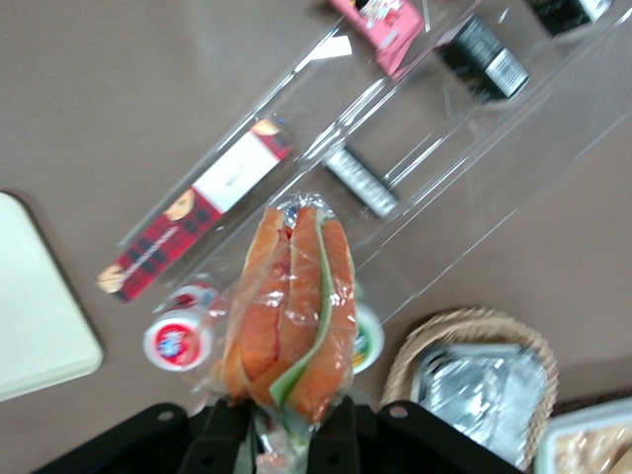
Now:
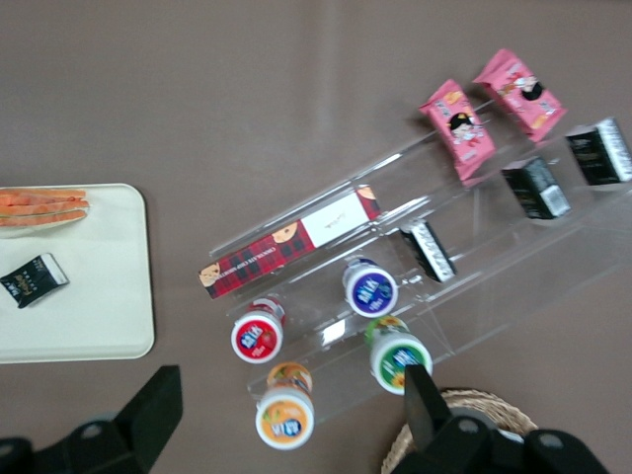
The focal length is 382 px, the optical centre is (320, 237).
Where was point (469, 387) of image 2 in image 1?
[457, 306]
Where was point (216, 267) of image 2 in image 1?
[117, 267]
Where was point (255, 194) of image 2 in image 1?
[150, 159]
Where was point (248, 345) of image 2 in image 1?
[168, 353]
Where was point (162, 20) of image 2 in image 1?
out of view
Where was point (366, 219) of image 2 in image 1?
[276, 160]
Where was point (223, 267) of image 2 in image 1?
[124, 265]
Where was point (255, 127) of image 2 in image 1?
[119, 75]
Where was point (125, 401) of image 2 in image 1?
[98, 414]
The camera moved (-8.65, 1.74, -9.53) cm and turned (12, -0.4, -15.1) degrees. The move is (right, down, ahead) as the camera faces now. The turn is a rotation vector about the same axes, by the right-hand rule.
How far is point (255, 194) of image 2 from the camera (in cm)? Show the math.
Same point in image 1: (150, 159)
Lens distortion: small
Without the rotation = (150, 159) rotated by (-12, 0.4, 15.1) degrees = (173, 200)
Disparity in x = 173 - 255 = -82 px
Pixels from centre = 173 - 320 = -147 px
Depth = (focal length · move right - pixels from centre · move ahead) / disparity = (382 · (-8.65) - (-147) · (-9.53)) / (-82) = (-3304.3 - 1400.91) / (-82) = -4705.21 / (-82) = 57.4 cm
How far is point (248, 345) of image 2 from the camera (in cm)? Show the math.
Same point in image 1: (168, 353)
Lens distortion: small
Without the rotation = (168, 353) rotated by (-12, 0.4, 15.1) degrees = (121, 397)
Disparity in x = 121 - 248 = -127 px
Pixels from centre = 121 - 320 = -199 px
Depth = (focal length · move right - pixels from centre · move ahead) / disparity = (382 · (-8.65) - (-199) · (-9.53)) / (-127) = (-3304.3 - 1896.47) / (-127) = -5200.77 / (-127) = 41.0 cm
